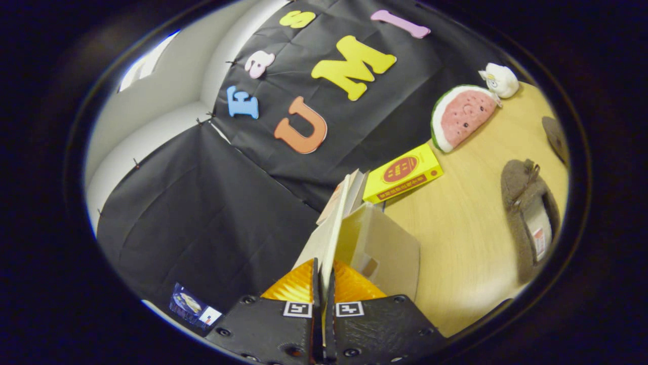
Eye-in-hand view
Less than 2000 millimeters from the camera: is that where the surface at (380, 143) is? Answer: yes
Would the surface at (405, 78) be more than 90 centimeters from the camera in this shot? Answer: no
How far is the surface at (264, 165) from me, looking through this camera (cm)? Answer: roughly 110.0 centimeters
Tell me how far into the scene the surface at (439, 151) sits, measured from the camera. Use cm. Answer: roughly 47.7 centimeters
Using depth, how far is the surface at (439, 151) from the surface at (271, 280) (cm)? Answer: roughly 118.8 centimeters
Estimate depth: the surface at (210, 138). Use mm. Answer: roughly 1003 millimeters
